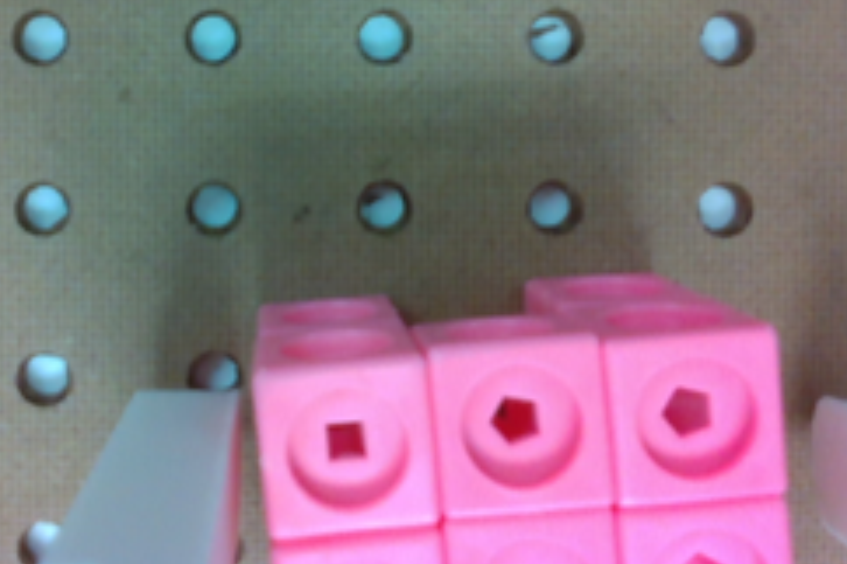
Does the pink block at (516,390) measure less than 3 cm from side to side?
Yes.

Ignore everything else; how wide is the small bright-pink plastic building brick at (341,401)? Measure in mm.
Just about 19 mm.

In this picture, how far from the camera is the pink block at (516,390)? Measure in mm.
Close to 123 mm.

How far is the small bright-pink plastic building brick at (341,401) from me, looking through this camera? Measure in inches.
4.8 in or so.

